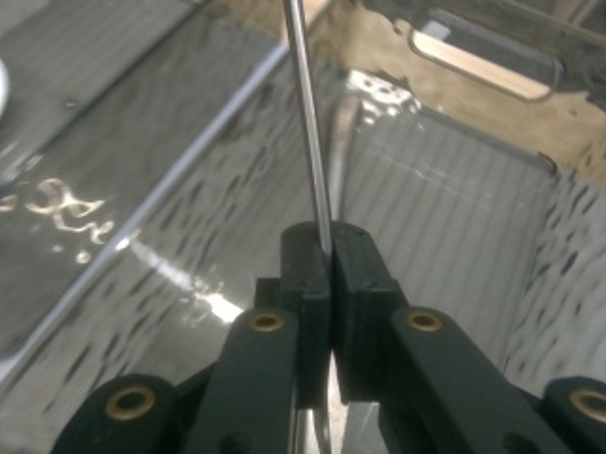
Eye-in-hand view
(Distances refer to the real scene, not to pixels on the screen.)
- What is the distance between the spot at (x=578, y=335) and the spot at (x=358, y=258), measured point to point?
- ~0.122 m.
- I want the one farther from the camera, the spot at (x=578, y=335) or the spot at (x=383, y=377).
- The spot at (x=578, y=335).
- Estimate how far from the lens the spot at (x=358, y=258) is.
- ~0.085 m.
- From where this photo was taken, how far away is the spot at (x=292, y=246)?
- ~0.092 m.
